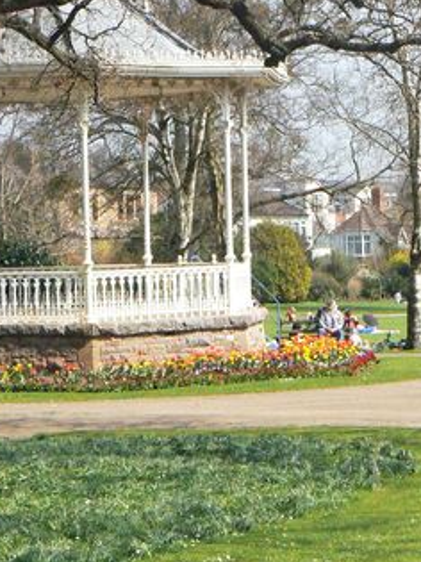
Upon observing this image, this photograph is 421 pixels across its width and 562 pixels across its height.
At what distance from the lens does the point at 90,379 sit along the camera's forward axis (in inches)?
1084

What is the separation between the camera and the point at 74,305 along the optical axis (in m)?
28.8

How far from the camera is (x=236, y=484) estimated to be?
48.8ft

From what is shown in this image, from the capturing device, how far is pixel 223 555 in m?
11.9

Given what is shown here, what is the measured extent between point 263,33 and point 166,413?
8226 mm

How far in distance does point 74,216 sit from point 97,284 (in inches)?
812

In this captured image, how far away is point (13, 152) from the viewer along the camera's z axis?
1924 inches

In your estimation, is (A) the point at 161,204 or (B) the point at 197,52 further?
(A) the point at 161,204

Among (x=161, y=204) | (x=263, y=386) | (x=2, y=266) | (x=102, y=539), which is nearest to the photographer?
(x=102, y=539)

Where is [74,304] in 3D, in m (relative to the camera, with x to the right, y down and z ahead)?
(-2.30, 0.39, 28.77)

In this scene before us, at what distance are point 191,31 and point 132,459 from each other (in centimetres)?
2531

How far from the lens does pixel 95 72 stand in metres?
17.5

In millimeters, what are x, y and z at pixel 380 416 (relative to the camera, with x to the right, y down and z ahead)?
(2228, 1772, 22478)

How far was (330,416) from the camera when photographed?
22.4 metres

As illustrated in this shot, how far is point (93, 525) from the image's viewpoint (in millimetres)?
12507

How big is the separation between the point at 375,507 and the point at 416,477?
1.90m

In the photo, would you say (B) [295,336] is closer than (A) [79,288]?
No

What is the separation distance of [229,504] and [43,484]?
6.51 ft

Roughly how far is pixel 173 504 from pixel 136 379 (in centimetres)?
1397

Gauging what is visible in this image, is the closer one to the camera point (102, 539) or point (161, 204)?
point (102, 539)

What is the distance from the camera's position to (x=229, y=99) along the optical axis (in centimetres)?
3085

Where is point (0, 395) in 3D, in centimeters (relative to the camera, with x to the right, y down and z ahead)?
(-329, 179, 2677)

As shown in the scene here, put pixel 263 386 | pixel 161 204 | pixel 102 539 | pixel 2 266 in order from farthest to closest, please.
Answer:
pixel 161 204
pixel 2 266
pixel 263 386
pixel 102 539
